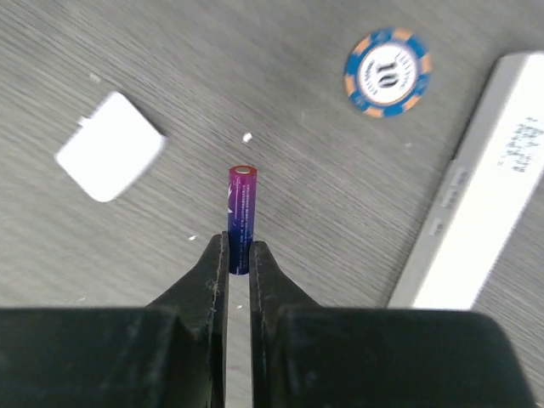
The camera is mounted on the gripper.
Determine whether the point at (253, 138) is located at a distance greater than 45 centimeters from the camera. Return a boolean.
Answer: false
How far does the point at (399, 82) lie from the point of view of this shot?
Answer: 18.0 centimeters
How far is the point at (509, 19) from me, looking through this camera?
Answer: 17.8 centimeters
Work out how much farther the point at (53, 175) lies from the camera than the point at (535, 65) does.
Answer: 2.7 centimeters
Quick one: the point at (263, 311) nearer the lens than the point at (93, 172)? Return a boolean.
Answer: true
